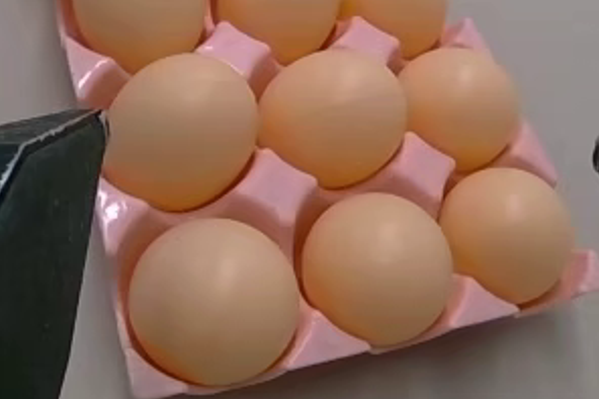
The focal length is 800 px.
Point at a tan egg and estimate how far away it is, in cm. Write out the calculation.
Location: (211, 288)
Edge pixels: (128, 302), (298, 302)
Apparent size = 298 - 128 = 170 px
True size ≈ 4.0 cm
Depth = focal length * true size / apparent size = 800 * 4.0 / 170 = 18.8 cm
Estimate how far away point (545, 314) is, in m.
0.240
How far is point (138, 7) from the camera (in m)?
0.227
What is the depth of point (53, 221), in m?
0.081
